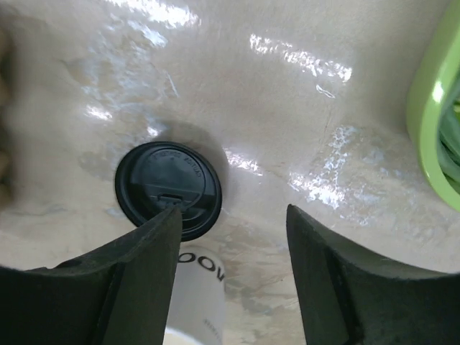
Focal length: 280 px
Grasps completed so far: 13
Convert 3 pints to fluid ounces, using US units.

48 fluid ounces

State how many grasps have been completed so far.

13 grasps

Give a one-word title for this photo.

Lid

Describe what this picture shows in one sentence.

Two dark gripper fingers reach over a shiny, light-coloured surface with a round black lid, a white cup-like object with dark lettering, and part of a green container at the right edge.

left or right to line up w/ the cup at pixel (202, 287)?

left

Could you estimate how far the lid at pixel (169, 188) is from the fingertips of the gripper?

~4.9in

